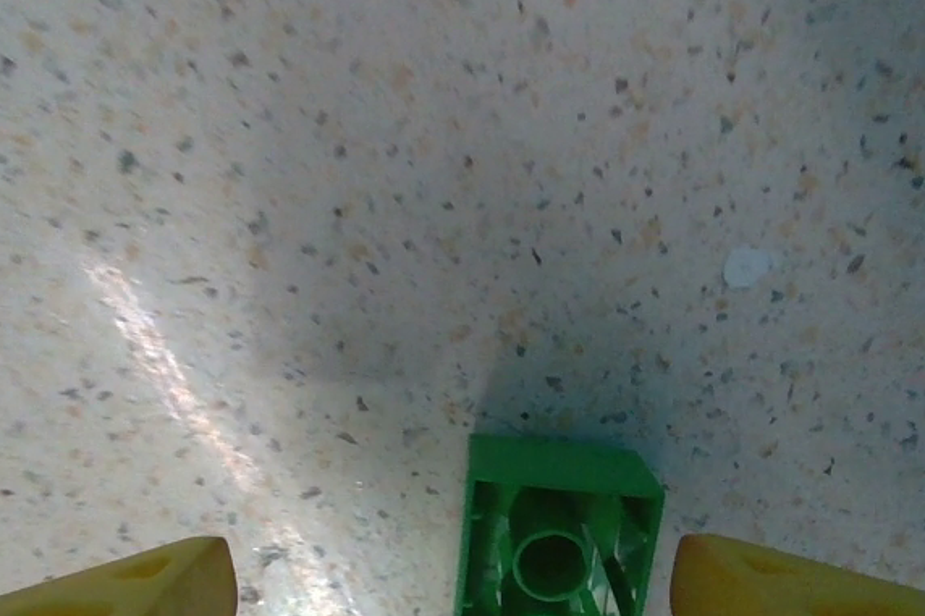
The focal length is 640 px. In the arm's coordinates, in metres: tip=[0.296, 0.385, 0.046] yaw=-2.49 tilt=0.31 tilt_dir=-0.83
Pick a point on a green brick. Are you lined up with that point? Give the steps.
Green brick: pixel (553, 587)
Going straight down, the gripper lands at: (453, 523)
Gap right in the image: about 0.017 m
Gap up in the image: about -0.011 m
Image right, in the arm's axes = (cos(yaw), sin(yaw)) = (cos(-2.49), sin(-2.49)) = (-0.795, -0.606)
Image up, in the arm's axes = (-sin(yaw), cos(yaw)) = (0.606, -0.795)
Move = gap right * image right + gap up * image up = 0.017 * (-0.795, -0.606) + (-0.011) * (0.606, -0.795) = (-0.020, -0.002) m
Target = tip + move = (0.296, 0.385) + (-0.020, -0.002) = (0.276, 0.383) m
Distance to move = sqrt((-0.020)^2 + (-0.002)^2) = 0.02010 m
Lined up (within 0.02 m)? 0.02010 >= 0.02, so no
